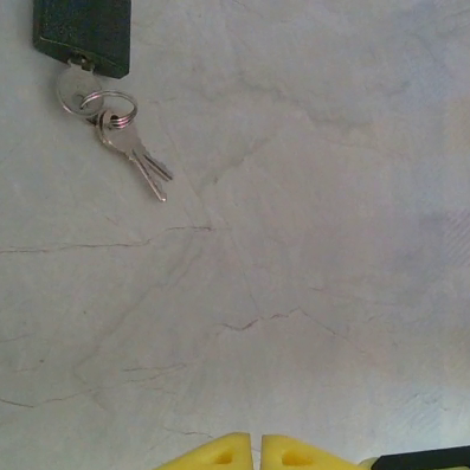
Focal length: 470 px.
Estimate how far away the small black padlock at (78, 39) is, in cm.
16.2
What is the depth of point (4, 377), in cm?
14.4
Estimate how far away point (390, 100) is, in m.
0.379
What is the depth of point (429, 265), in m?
0.443
